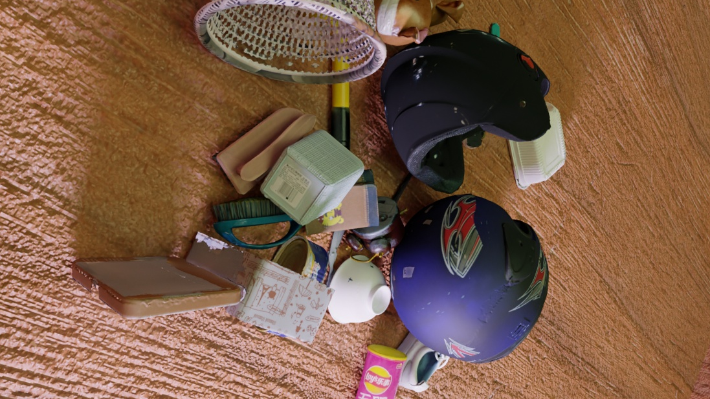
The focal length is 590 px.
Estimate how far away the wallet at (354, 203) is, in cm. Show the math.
Edges: (305, 225), (378, 225)
True size across the line of sight ≈ 10.9 cm
Apparent size = 378 - 305 = 73 px
Distance from the camera = focal length × true size / apparent size = 590 × 10.9 / 73 = 88.1 cm
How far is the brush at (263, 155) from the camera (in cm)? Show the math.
Edges: (228, 179), (314, 115)
True size across the line of sight ≈ 14.4 cm
Apparent size = √((314 - 228)² + (179 - 115)²) = 107 px
Distance from the camera = focal length × true size / apparent size = 590 × 14.4 / 107 = 79.4 cm
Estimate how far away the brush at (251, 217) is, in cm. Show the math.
Edges: (215, 230), (301, 225)
True size across the line of sight ≈ 11.9 cm
Apparent size = √((301 - 215)² + (230 - 225)²) = 86 px
Distance from the camera = focal length × true size / apparent size = 590 × 11.9 / 86 = 81.6 cm
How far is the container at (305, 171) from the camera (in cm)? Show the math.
Edges: (341, 144), (284, 213)
True size across the line of sight ≈ 12.0 cm
Apparent size = √((341 - 284)² + (213 - 144)²) = 89 px
Distance from the camera = focal length × true size / apparent size = 590 × 12.0 / 89 = 79.6 cm
